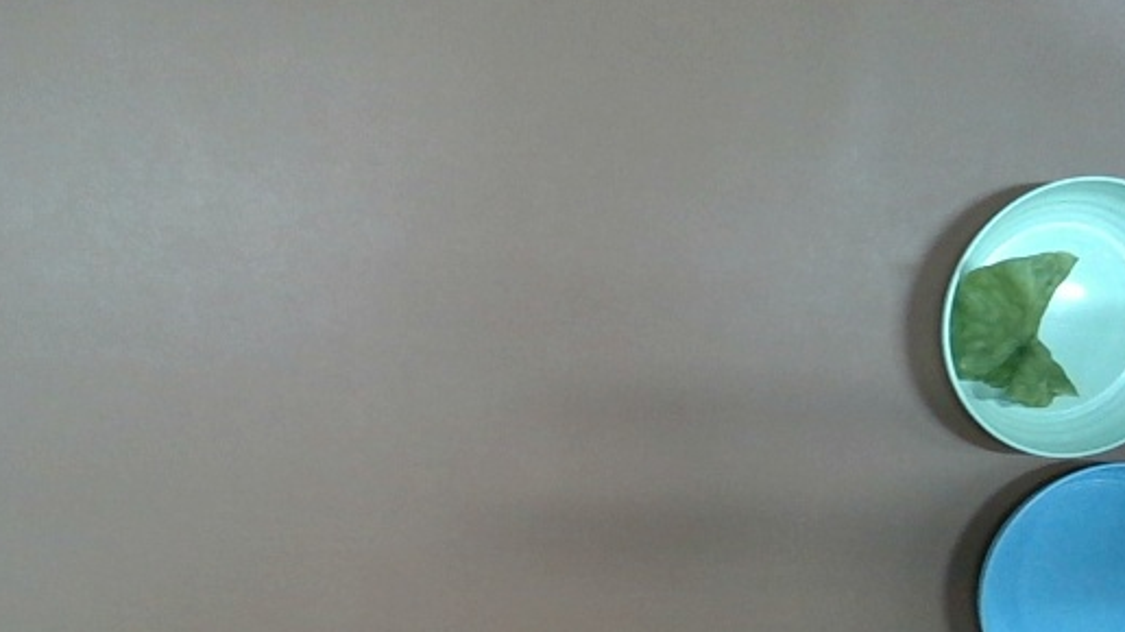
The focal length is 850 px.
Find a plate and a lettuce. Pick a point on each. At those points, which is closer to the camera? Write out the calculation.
Plate: at (1075, 606), depth: about 64.7 cm
Lettuce: at (1003, 297), depth: about 58.4 cm
Depths: 58.4 < 64.7
Closer: lettuce
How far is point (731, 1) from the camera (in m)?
0.574
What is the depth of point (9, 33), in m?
0.552
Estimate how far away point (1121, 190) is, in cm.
58.5
